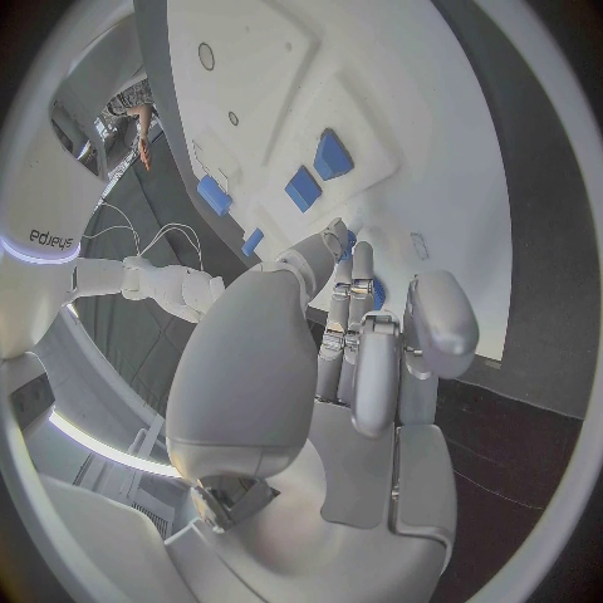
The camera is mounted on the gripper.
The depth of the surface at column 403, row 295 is 15.5cm.
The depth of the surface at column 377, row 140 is 6.8cm.
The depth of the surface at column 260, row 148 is 12.5cm.
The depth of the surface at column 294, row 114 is 8.6cm.
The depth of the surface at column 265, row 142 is 11.6cm.
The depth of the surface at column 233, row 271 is 118.8cm.
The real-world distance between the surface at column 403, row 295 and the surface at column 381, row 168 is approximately 10.9cm.
